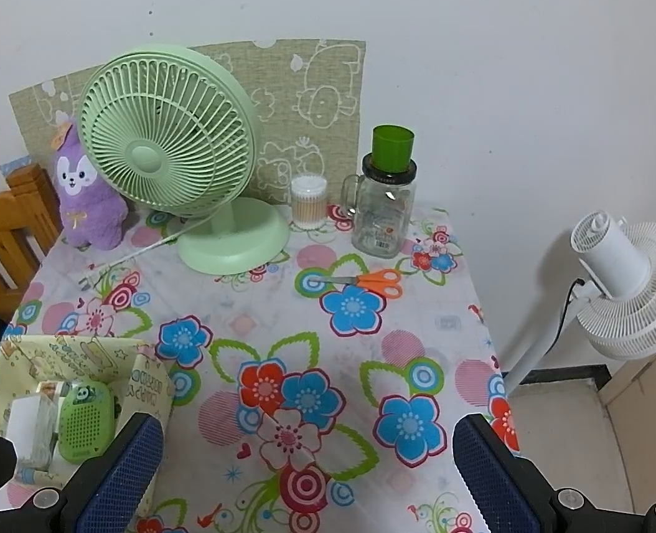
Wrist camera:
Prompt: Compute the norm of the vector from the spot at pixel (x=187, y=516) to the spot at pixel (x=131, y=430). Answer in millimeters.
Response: 290 millimeters

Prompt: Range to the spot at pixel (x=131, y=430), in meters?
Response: 0.091 meters

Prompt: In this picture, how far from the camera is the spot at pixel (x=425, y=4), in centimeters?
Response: 43.6 centimeters

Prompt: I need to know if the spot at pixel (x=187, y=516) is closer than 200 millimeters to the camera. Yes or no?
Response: no

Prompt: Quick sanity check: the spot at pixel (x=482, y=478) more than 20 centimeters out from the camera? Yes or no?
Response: no

